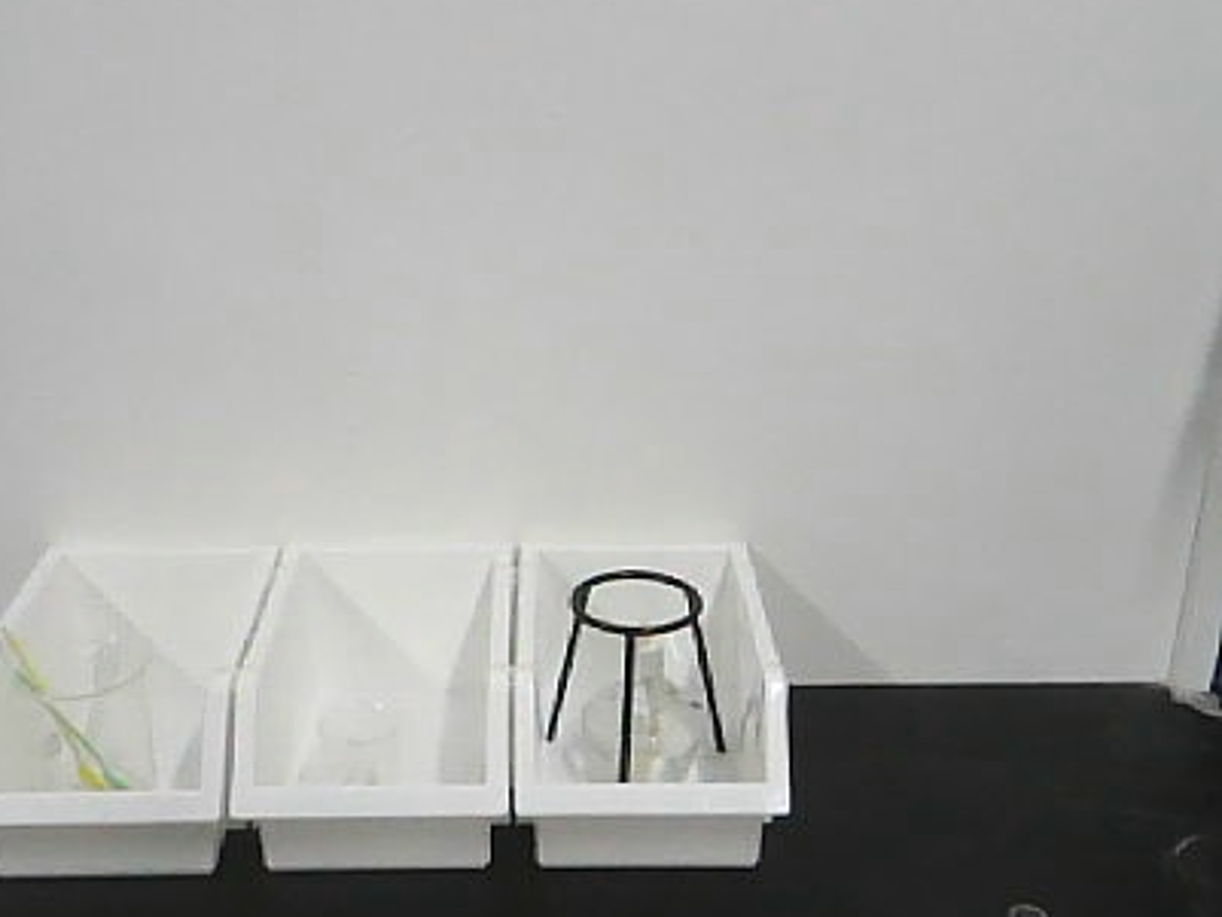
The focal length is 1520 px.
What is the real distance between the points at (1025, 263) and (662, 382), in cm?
23.7
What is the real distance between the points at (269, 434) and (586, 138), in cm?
27.2
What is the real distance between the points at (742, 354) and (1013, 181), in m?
0.19
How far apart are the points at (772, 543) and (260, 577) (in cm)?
33.9
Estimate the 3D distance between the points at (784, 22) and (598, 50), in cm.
10.9
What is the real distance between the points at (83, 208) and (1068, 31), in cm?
59.7
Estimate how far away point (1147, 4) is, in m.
0.89
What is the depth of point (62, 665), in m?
1.01
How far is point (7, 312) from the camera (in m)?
0.95
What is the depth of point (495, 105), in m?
0.90
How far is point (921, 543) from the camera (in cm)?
101.4
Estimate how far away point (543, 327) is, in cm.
95.8
